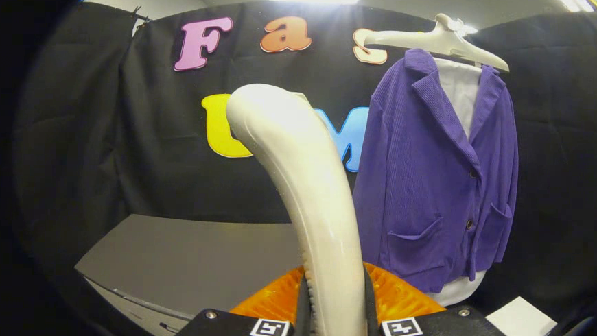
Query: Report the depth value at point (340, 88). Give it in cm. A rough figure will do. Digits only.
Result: 83
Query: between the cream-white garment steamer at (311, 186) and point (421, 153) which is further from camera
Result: point (421, 153)
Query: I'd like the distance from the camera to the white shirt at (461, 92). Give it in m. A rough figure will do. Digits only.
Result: 0.33
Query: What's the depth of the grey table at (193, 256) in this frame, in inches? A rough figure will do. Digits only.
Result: 19
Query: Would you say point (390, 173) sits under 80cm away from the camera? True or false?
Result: True
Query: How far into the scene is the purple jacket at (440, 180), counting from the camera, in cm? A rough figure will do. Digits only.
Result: 35
